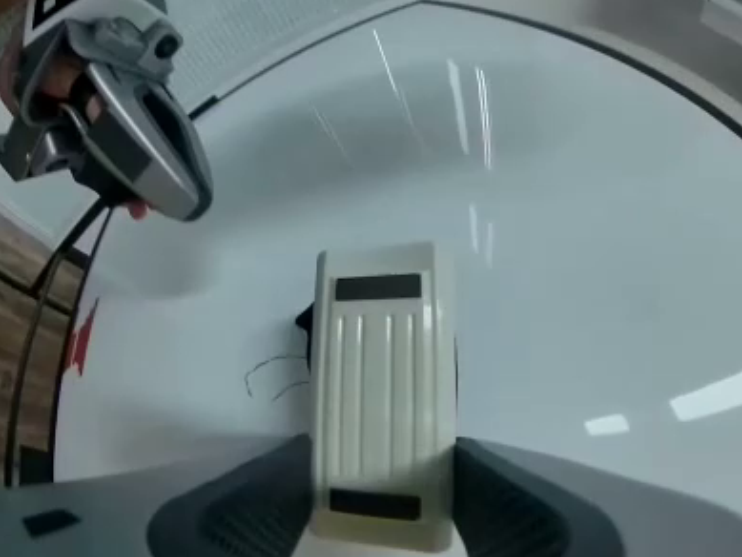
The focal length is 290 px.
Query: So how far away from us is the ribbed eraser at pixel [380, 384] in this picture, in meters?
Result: That's 0.09 meters.
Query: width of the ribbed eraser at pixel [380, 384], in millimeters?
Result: 47 millimeters or so.
